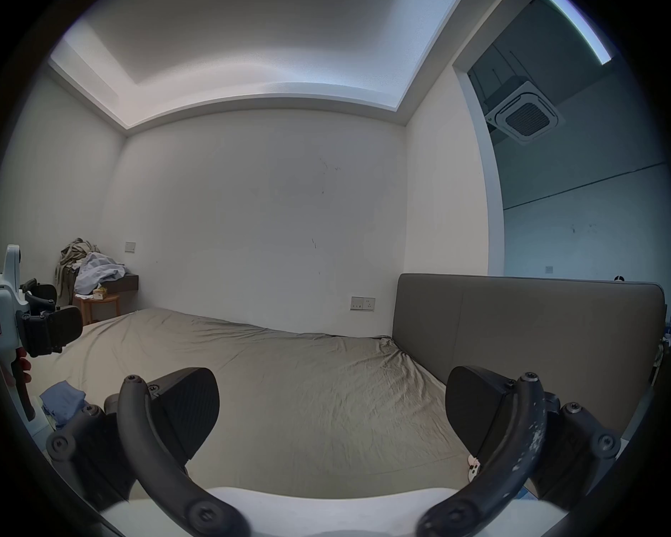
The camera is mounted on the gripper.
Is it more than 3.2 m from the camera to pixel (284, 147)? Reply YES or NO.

NO.

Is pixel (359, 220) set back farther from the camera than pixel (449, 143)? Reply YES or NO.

YES.

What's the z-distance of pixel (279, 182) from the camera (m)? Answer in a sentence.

The estimated depth of pixel (279, 182) from the camera is 1.42 m.

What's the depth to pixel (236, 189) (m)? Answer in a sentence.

Seen from the camera, pixel (236, 189) lies at a depth of 1.39 m.

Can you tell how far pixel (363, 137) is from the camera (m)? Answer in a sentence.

The z-distance from the camera to pixel (363, 137) is 1.48 m.

